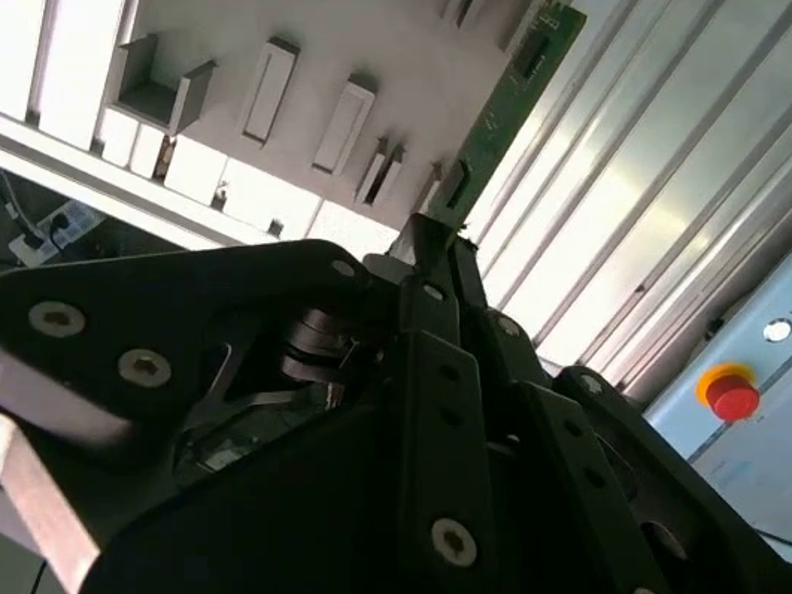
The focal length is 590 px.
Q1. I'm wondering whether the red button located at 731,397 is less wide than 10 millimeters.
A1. no

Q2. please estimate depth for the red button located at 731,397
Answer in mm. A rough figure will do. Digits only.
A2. 371

